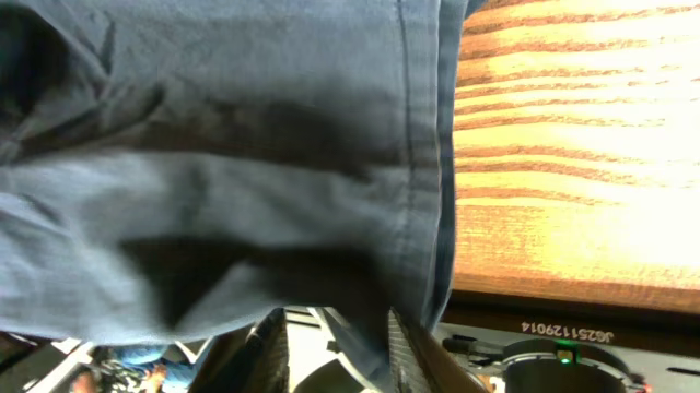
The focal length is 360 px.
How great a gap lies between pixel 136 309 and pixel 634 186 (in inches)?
10.31

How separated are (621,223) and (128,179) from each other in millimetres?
248

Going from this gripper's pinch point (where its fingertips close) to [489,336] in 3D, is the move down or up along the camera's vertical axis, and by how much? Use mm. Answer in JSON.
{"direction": "down", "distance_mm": 52}

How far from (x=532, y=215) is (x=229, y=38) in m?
0.165

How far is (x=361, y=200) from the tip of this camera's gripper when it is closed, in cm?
8.2

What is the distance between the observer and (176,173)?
0.603ft

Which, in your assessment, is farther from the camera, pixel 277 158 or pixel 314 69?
pixel 277 158

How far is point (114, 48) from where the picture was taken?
163 millimetres

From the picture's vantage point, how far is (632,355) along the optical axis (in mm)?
188

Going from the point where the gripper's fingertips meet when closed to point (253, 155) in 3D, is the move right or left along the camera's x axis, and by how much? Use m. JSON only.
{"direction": "left", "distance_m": 0.046}

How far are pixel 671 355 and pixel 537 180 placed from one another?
0.119 metres

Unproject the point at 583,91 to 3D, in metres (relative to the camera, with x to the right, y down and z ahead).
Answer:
(0.088, -0.039, 0.131)

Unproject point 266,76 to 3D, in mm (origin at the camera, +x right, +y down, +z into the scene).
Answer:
(-35, -52, 155)

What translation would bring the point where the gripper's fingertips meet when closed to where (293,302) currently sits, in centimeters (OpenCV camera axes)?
(-2.6, 1.8, 7.9)

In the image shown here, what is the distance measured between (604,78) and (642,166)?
0.150 feet

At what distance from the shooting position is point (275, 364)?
73 mm

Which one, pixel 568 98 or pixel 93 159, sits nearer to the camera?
pixel 568 98

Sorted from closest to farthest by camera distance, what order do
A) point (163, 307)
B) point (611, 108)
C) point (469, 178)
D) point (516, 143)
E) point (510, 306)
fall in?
point (611, 108), point (516, 143), point (469, 178), point (163, 307), point (510, 306)

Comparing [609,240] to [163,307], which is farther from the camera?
[163,307]

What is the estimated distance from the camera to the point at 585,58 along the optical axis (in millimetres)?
123

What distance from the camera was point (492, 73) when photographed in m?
0.136

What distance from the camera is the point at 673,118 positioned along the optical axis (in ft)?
0.419

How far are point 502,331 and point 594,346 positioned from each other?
0.046 metres

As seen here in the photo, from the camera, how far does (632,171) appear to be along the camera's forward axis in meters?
0.147

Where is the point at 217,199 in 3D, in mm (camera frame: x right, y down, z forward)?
(-68, 2, 185)

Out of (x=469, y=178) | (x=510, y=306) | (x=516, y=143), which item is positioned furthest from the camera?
(x=510, y=306)

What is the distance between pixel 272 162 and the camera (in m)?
0.173
